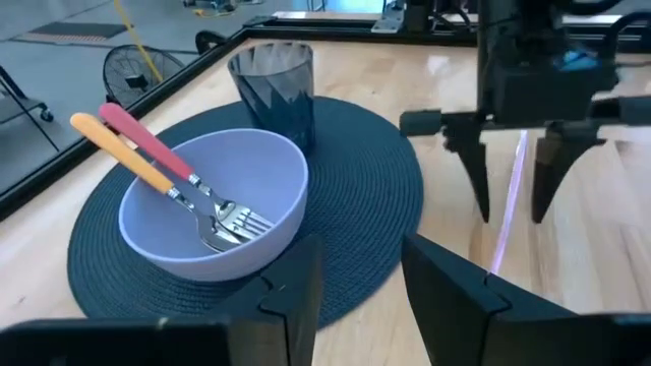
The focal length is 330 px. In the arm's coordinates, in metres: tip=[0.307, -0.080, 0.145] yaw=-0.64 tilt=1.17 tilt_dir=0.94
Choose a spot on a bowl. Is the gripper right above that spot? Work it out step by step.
Bowl: at (248, 171)
Going straight down, the gripper lands: below the image
Offset right in the image ≈ -0.089 m
Offset up in the image ≈ 0.173 m
Image right, in the arm's axes = (cos(yaw), sin(yaw)) = (cos(-0.64), sin(-0.64)) = (0.802, -0.597)
Image up, in the arm's axes = (-sin(yaw), cos(yaw)) = (0.597, 0.802)
Move = offset right * image right + offset up * image up = -0.089 * (0.802, -0.597) + 0.173 * (0.597, 0.802) = (0.032, 0.192) m
Goal = tip + move = (0.307, -0.080) + (0.032, 0.192) = (0.339, 0.112) m
Length of the move = sqrt(0.032^2 + 0.192^2) = 0.195 m
Lined up (within 0.02 m)? 0.195 >= 0.02, so no
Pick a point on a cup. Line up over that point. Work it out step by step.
Cup: at (272, 86)
Going straight down, the gripper lands: below the image
Offset right in the image ≈ -0.066 m
Offset up in the image ≈ 0.234 m
Image right, in the arm's axes = (cos(yaw), sin(yaw)) = (cos(-0.64), sin(-0.64)) = (0.802, -0.597)
Image up, in the arm's axes = (-sin(yaw), cos(yaw)) = (0.597, 0.802)
Move = offset right * image right + offset up * image up = -0.066 * (0.802, -0.597) + 0.234 * (0.597, 0.802) = (0.087, 0.227) m
Goal = tip + move = (0.307, -0.080) + (0.087, 0.227) = (0.394, 0.147) m
Length of the move = sqrt(0.087^2 + 0.227^2) = 0.243 m
Lined up before the move (within 0.02 m)? 0.243 >= 0.02, so no
